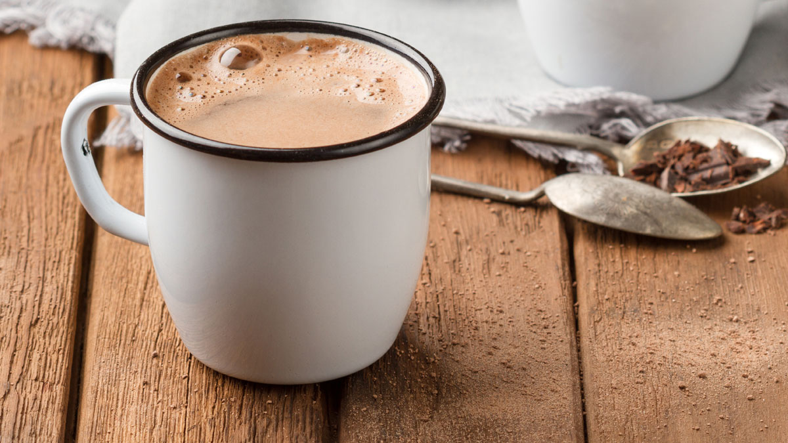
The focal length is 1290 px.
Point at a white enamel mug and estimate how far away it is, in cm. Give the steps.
Location: (273, 226)
Endpoints: (65, 128), (412, 295)
Span in the image = √((412 − 65)² + (295 − 128)²) = 385 px
Actual span ≈ 10.5 cm
Distance = focal length × actual span ÷ span in the image = 1290 × 10.5 ÷ 385 = 35.2 cm
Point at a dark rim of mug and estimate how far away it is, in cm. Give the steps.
Location: (289, 152)
Endpoints: (131, 93), (445, 93)
Span in the image = 445 − 131 = 314 px
Actual span ≈ 8.4 cm
Distance = focal length × actual span ÷ span in the image = 1290 × 8.4 ÷ 314 = 34.5 cm
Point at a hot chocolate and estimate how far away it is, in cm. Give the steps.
Location: (287, 90)
Endpoints: (146, 92), (427, 90)
Span in the image = √((427 − 146)² + (92 − 90)²) = 281 px
Actual span ≈ 8.1 cm
Distance = focal length × actual span ÷ span in the image = 1290 × 8.1 ÷ 281 = 37.2 cm
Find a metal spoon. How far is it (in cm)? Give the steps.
Location: (602, 204)
Endpoints: (432, 176), (718, 226)
Span in the image = √((718 − 432)² + (226 − 176)²) = 290 px
Actual span ≈ 10.3 cm
Distance = focal length × actual span ÷ span in the image = 1290 × 10.3 ÷ 290 = 45.8 cm
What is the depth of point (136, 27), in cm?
53.0
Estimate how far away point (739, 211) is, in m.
0.467
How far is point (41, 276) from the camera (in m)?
0.425
